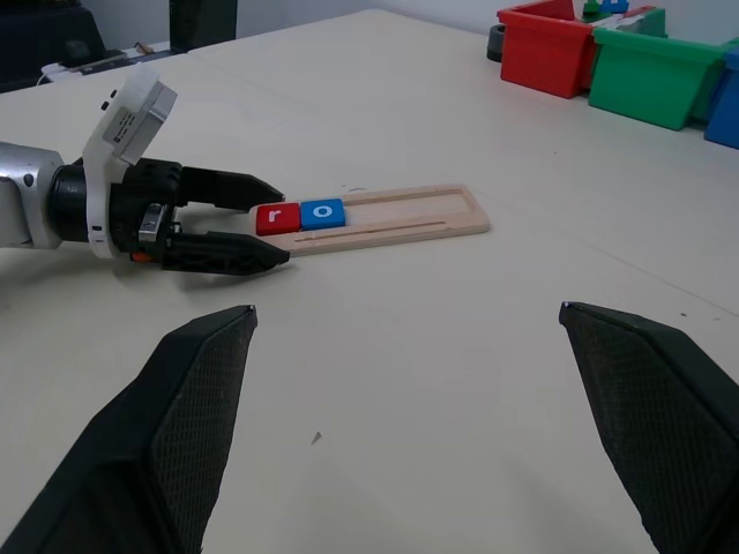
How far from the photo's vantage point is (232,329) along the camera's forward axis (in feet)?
0.286

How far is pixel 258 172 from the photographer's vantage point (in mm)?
389

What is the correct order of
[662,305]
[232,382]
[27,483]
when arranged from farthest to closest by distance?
[662,305]
[27,483]
[232,382]

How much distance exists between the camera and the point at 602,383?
86 mm

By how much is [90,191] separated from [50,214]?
35 mm

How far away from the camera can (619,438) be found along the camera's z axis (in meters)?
0.080

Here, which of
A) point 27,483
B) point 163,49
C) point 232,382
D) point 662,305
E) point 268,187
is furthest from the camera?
point 163,49

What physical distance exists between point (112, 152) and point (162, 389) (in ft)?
0.738

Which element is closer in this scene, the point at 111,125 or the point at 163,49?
the point at 111,125

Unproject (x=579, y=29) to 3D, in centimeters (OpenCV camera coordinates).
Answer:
(23.6, -27.0, 49.4)

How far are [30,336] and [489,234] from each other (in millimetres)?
289

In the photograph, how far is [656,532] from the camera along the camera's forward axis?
0.070 meters

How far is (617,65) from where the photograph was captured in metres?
0.480

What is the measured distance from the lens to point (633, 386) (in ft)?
0.251

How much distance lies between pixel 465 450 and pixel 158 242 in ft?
0.643

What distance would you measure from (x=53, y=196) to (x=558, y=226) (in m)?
0.324

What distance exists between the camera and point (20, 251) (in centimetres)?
30.8

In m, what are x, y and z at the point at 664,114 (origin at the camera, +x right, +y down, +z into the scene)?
(0.311, -0.167, 0.466)

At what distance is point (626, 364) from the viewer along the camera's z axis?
79mm

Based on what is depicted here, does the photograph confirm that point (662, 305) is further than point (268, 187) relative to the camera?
No

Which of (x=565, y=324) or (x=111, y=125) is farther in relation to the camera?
(x=111, y=125)

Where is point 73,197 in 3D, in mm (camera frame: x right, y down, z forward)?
(-164, -45, 258)

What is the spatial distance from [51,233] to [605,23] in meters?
0.560
